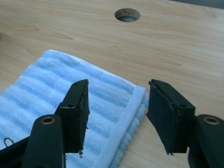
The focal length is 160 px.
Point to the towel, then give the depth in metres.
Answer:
(59, 93), 0.188 metres

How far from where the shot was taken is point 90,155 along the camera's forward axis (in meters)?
0.15

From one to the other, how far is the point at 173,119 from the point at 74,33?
250 millimetres

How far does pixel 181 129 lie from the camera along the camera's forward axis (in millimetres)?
71

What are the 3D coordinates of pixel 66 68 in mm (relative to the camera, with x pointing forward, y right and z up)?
(206, -58, 20)

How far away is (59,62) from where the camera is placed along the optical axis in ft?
0.68

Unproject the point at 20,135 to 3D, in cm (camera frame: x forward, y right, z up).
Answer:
(16.0, -9.1, -5.1)

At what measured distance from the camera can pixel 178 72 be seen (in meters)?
0.23

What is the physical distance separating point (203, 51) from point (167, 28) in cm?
7.3

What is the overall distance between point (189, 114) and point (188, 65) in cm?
18.8

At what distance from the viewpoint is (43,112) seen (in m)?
0.17

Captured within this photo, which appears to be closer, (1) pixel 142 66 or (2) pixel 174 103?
(2) pixel 174 103

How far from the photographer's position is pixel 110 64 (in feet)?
0.78

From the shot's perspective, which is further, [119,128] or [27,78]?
[27,78]

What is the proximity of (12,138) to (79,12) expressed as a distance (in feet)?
0.84

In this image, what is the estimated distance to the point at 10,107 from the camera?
0.17m

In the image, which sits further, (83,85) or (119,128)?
(119,128)

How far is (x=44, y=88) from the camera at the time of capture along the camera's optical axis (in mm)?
190
